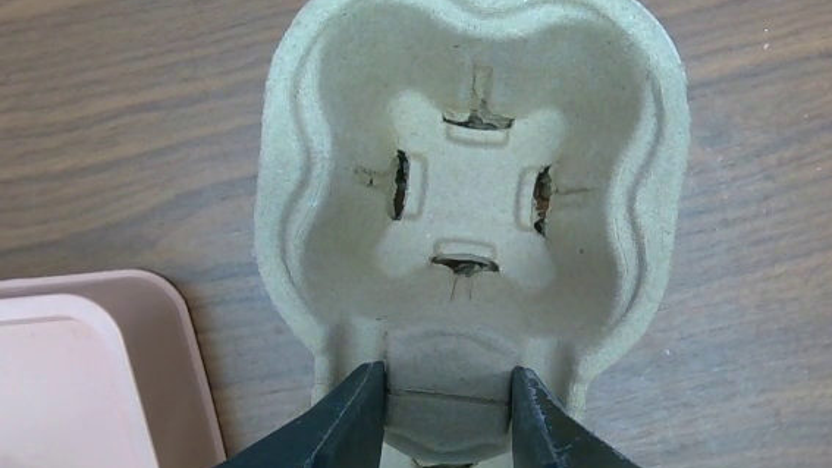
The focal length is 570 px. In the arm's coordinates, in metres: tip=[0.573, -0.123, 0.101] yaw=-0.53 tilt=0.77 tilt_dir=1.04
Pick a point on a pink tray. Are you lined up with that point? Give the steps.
Pink tray: pixel (109, 420)
Where the gripper would land if it went straight down: (447, 376)
Error right in the picture ≈ -0.129 m
Error up in the picture ≈ -0.033 m
Picture right, in the arm's axes = (cos(yaw), sin(yaw)) = (cos(-0.53), sin(-0.53)) = (0.863, -0.506)
Picture up, in the arm's axes = (-sin(yaw), cos(yaw)) = (0.506, 0.863)
Move = error right × picture right + error up × picture up = -0.129 × (0.863, -0.506) + (-0.033) × (0.506, 0.863) = (-0.128, 0.037) m
Target = tip + move = (0.573, -0.123) + (-0.128, 0.037) = (0.445, -0.086) m
Distance to move = √((-0.128)² + 0.037²) = 0.133 m
Lined up (within 0.02 m)? 0.133 ≥ 0.02, so no
